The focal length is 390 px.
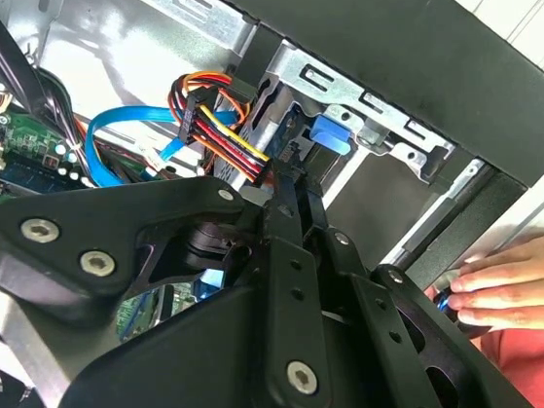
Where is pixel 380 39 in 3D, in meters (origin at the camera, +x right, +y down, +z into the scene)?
(0.035, -0.053, 0.126)

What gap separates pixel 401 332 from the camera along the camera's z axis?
0.282 ft

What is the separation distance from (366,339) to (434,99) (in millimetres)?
95

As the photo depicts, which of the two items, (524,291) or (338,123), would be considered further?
(524,291)

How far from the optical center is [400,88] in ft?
0.45

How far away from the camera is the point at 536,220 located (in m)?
0.41

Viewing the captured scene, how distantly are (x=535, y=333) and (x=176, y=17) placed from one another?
0.66 metres

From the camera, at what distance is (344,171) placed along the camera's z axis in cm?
17.3

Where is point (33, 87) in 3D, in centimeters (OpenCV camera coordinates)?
(-11.1, -5.5, 17.6)

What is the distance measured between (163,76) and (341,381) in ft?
0.89

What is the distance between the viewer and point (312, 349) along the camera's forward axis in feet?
0.23

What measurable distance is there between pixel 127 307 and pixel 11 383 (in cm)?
11.6

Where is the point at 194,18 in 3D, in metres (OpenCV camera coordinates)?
(-0.025, -0.059, 0.122)

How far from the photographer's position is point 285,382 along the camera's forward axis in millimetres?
60

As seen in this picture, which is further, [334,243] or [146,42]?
[146,42]

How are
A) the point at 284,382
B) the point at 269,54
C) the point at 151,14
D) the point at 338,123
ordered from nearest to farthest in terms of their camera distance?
1. the point at 284,382
2. the point at 269,54
3. the point at 338,123
4. the point at 151,14

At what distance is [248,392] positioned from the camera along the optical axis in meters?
0.06

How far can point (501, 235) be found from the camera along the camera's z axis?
415mm

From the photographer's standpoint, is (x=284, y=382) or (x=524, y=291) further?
(x=524, y=291)

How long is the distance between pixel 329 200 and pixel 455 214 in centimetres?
5.5

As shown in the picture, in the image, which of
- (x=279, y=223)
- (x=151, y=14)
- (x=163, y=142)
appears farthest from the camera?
(x=163, y=142)

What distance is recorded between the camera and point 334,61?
0.422 feet
